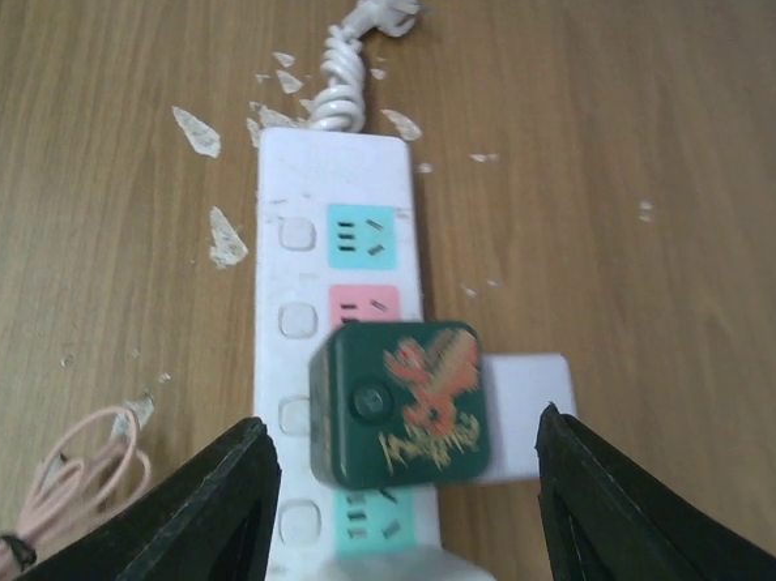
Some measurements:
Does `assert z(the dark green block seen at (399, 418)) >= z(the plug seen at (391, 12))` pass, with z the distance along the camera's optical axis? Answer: no
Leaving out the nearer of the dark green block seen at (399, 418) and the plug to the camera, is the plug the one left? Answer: yes
